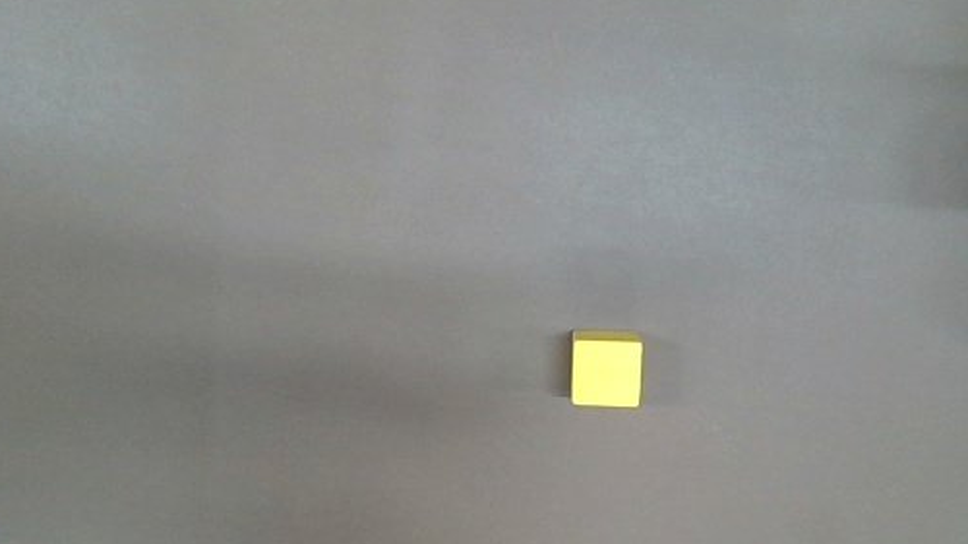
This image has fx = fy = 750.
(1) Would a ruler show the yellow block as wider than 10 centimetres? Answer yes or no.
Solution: No
